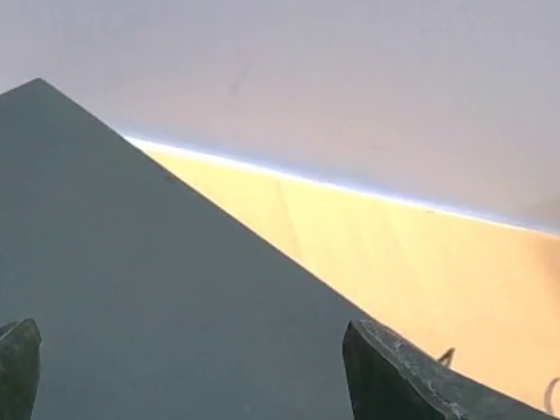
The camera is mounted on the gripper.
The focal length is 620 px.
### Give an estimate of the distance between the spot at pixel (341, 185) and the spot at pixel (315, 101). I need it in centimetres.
8.4 cm

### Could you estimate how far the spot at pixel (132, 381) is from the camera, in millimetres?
252 mm

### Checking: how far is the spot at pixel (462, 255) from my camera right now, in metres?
0.512 m

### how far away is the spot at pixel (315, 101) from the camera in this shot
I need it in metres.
0.452 m

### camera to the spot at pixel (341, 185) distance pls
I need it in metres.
0.508 m

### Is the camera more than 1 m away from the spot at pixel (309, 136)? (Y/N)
N

